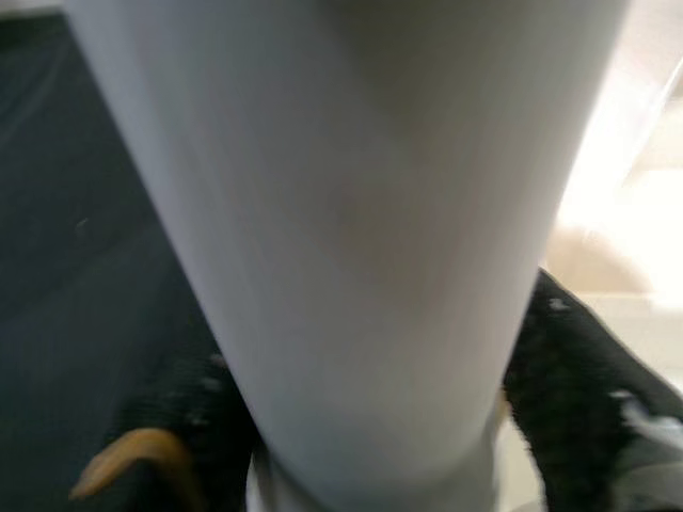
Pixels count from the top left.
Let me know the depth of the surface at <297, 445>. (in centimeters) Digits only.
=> 6.1
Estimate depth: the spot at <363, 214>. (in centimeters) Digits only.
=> 4.8
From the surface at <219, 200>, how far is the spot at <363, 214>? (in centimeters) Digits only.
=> 1.7
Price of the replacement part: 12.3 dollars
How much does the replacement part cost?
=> The replacement part costs 12.3 dollars.
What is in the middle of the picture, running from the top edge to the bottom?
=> It is a smooth, whitish-grey cylinder or tube.
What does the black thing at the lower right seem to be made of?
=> Woven fabric or mesh
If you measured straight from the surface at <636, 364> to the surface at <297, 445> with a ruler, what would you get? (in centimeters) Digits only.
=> 5.0
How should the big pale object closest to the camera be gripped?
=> Gently, around its sides
